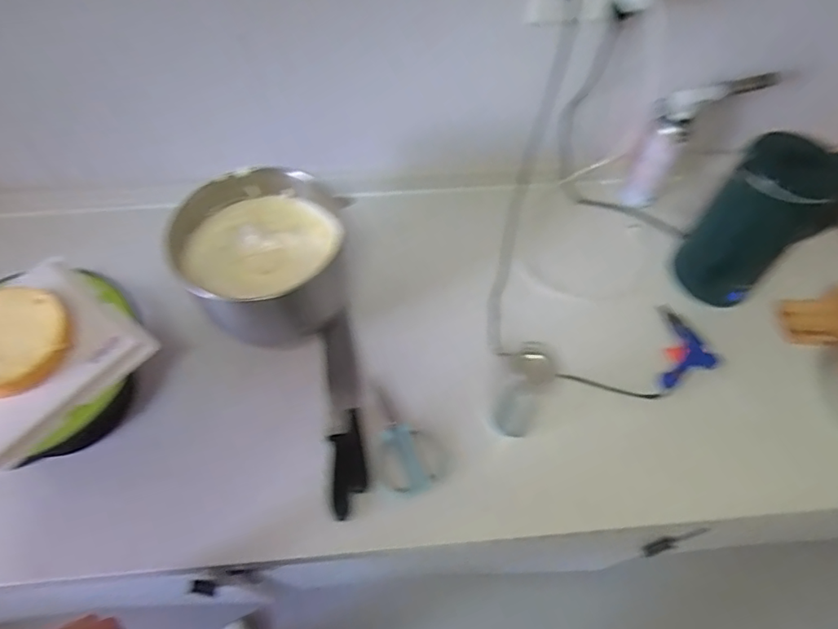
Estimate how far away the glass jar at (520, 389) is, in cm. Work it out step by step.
Endpoints: (536, 342), (513, 437)
Actual size ~ 13.2 cm
Size in the image = sqrt((536 - 513)**2 + (437 - 342)**2) = 98 px
Focal length ~ 540 px
Distance from the camera = focal length * actual size / size in the image = 540 * 13.2 / 98 = 72.7 cm
